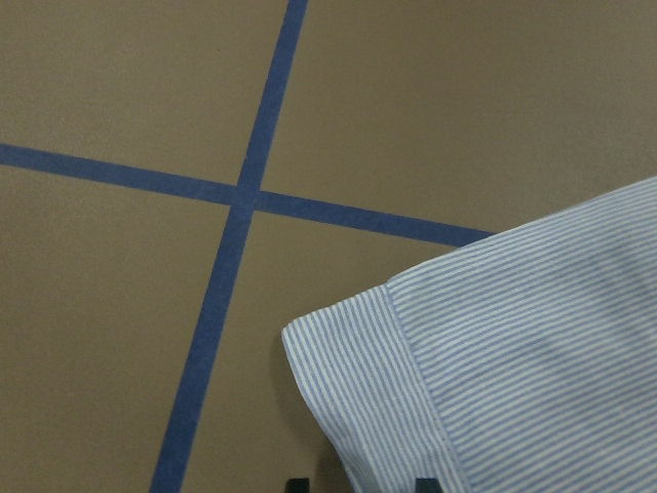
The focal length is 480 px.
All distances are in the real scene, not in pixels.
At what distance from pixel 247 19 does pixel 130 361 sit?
0.601 ft

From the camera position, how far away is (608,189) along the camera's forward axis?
0.225 meters

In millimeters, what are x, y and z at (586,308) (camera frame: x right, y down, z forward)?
(106, 24, 196)

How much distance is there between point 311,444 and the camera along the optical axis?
0.172 m

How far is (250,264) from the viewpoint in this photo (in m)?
0.198

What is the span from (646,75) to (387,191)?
0.166m

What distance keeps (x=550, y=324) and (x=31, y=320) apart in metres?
0.204

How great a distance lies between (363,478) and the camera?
6.54 inches

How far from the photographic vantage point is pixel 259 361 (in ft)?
0.600

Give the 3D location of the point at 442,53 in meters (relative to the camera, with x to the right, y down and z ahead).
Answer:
(0.060, -0.104, 0.253)

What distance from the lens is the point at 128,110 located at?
225mm

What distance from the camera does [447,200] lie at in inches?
8.54

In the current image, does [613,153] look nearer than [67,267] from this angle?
No

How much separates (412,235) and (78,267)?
0.139m

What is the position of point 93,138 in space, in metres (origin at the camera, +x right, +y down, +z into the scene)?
(-0.107, -0.051, 0.217)

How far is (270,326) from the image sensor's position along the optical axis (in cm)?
18.8

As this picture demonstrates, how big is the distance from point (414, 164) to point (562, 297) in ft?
0.282

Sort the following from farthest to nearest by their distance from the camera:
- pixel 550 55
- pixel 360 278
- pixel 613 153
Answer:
pixel 550 55 > pixel 613 153 > pixel 360 278

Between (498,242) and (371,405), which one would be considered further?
(498,242)

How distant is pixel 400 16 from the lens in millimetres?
262

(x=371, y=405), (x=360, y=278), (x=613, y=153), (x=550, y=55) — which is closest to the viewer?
(x=371, y=405)

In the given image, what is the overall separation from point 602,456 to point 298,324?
0.396 feet
